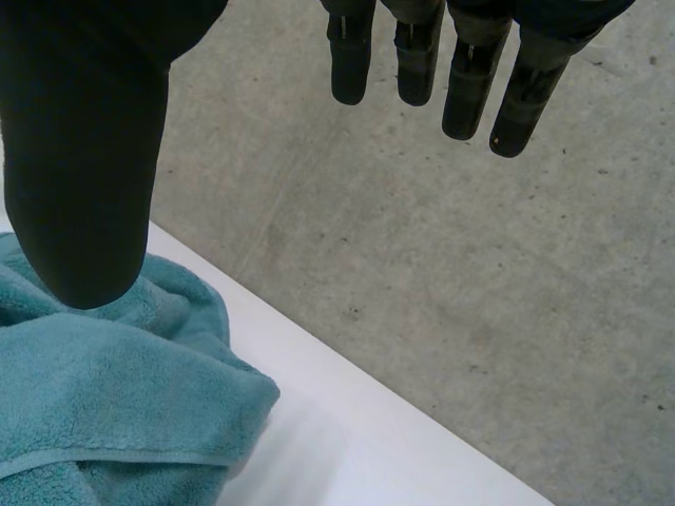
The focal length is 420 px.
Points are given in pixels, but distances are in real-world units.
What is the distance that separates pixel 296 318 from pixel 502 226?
361 millimetres

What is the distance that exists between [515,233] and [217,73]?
1.818 ft

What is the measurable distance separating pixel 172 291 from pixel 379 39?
476mm

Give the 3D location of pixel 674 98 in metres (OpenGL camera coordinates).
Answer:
(0.445, 0.198, -0.539)

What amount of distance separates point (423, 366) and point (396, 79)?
0.45m

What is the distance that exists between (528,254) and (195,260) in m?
0.54

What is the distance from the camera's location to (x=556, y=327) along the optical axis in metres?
0.60

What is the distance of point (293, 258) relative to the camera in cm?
70.5

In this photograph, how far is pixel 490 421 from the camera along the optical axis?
639mm

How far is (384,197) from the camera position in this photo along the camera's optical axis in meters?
0.65

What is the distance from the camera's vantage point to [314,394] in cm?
57.2

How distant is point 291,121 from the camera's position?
68.6 cm

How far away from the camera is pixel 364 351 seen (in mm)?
685

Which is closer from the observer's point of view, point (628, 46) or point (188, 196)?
point (628, 46)

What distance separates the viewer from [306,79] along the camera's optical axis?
673 millimetres

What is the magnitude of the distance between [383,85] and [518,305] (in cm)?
39.0

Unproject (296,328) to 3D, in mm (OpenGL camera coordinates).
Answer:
(-62, -132, -696)

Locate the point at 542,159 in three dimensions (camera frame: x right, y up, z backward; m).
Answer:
(0.297, 0.128, -0.588)

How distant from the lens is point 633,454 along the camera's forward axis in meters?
0.59
